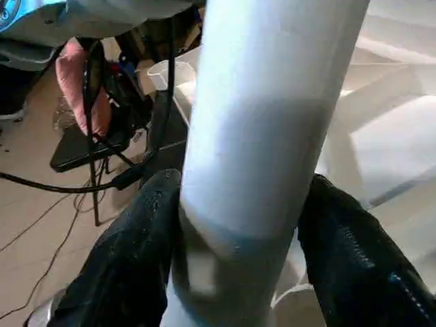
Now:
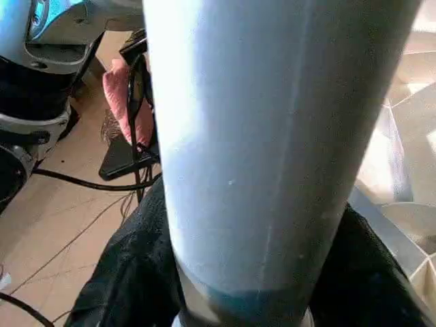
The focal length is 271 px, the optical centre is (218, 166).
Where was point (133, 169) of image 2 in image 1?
[88, 160]
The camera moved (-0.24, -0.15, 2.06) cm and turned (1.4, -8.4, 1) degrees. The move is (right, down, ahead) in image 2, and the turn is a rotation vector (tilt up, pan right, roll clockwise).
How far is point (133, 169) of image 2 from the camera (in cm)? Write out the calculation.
In image 1: (88, 160)
Lens distortion: small
With the camera's turn undone = (88, 160) rotated by (-1.4, 8.4, -1) degrees = (134, 169)
Shift in x = 134 - 133 = 1 px, too small to triangulate
Estimated depth ≈ 116.6 cm
